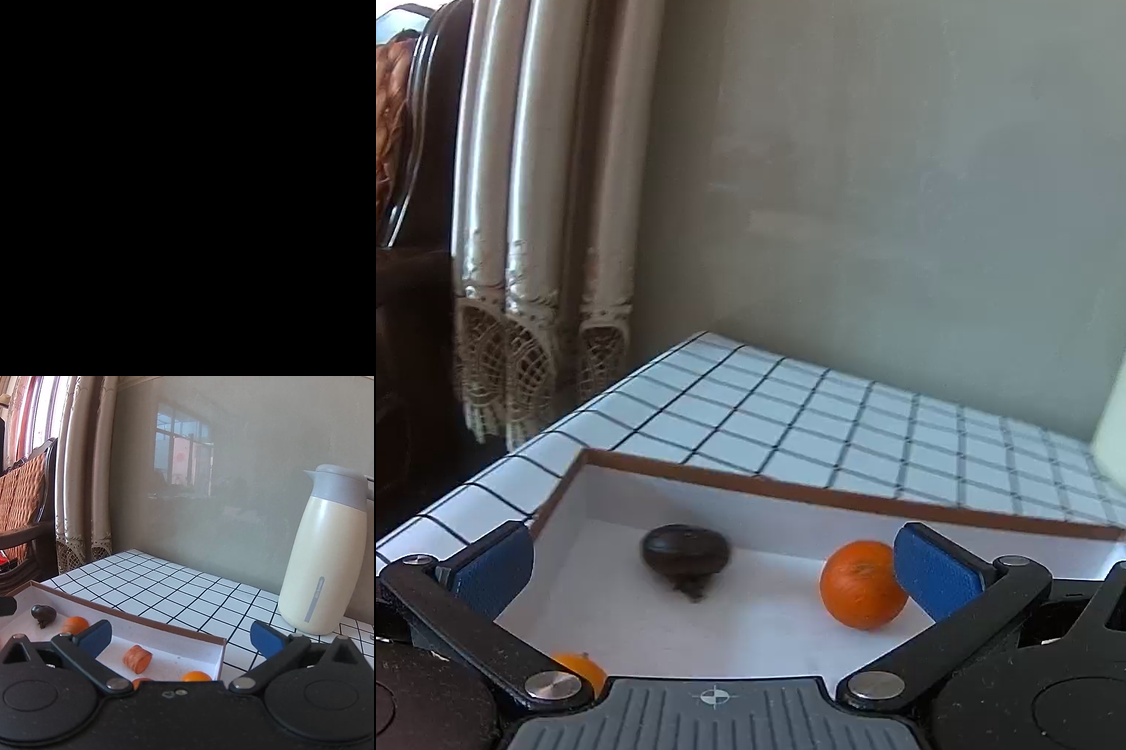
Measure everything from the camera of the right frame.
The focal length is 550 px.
What width must the gripper clear to close on the dark fruit at pixel (684, 550)?
[a] 3.8 centimetres
[b] 27.9 centimetres
[c] 7.3 centimetres
[d] 14.3 centimetres
a
What is the depth value of the dark fruit at pixel (684, 550)?
[a] 25.1 centimetres
[b] 13.9 centimetres
[c] 45.4 centimetres
[d] 7.7 centimetres
a
